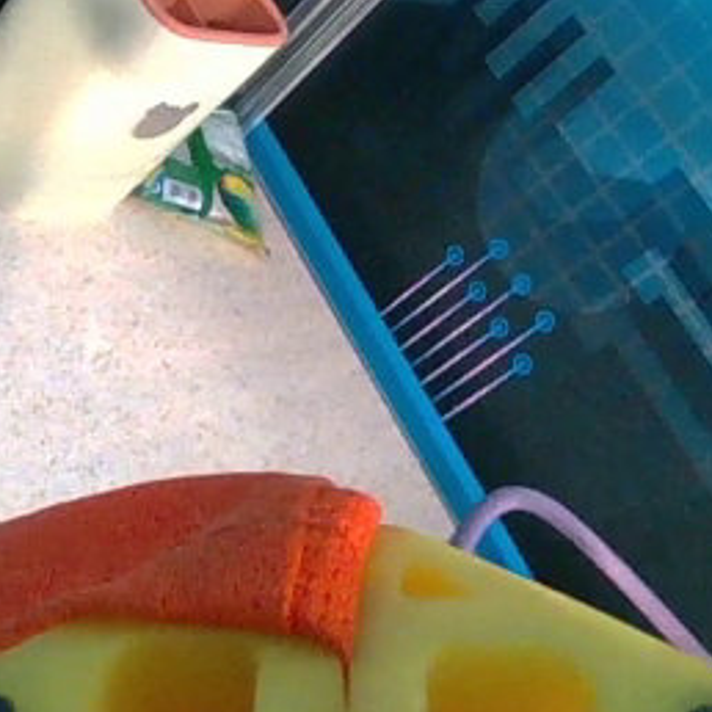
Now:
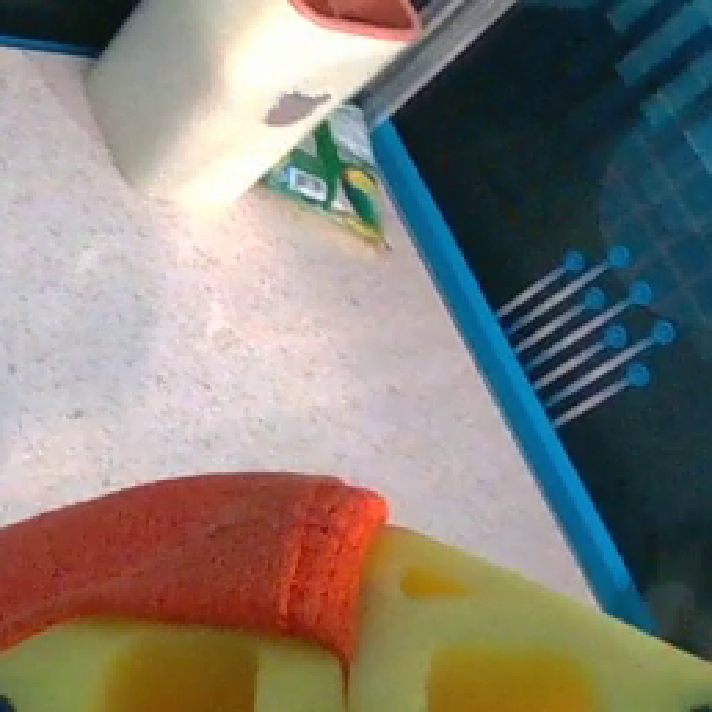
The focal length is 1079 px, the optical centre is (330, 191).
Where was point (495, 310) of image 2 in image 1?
[380, 309]
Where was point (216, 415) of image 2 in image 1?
[98, 440]
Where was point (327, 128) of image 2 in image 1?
[200, 135]
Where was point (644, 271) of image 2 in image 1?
[523, 263]
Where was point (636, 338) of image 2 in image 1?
[518, 328]
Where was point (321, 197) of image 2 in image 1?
[197, 206]
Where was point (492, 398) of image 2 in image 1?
[381, 398]
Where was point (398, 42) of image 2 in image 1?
[267, 47]
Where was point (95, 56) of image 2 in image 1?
out of view
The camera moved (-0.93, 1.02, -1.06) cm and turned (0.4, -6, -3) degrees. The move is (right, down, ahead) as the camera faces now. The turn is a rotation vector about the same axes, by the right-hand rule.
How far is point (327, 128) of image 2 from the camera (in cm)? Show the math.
Same point in image 1: (200, 135)
Lens distortion: small
Without the rotation = (200, 135) rotated by (-0.4, 6, 3) degrees = (316, 139)
Parallax in x = 316 - 327 = -11 px
Pixels from centre = 316 - 330 = -14 px
Depth = (focal length * move right - pixels from centre * move ahead) / parallax = (1079 * (-0.93) - (-14) * (-1.06)) / (-11) = (-1003.47 - 14.84) / (-11) = -1018.31 / (-11) = 92.6 cm
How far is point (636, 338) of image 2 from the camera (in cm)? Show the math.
Same point in image 1: (518, 328)
Lens distortion: small
Without the rotation = (518, 328) rotated by (-0.4, 6, 3) degrees = (629, 352)
Parallax in y = 352 - 338 = 14 px
Pixels from centre = 352 - 191 = 161 px
Depth = (focal length * move down - pixels from centre * move ahead) / parallax = (1079 * 1.02 - 161 * (-1.06)) / 14 = (1100.58 - (-170.66)) / 14 = 1271.24 / 14 = 90.8 cm
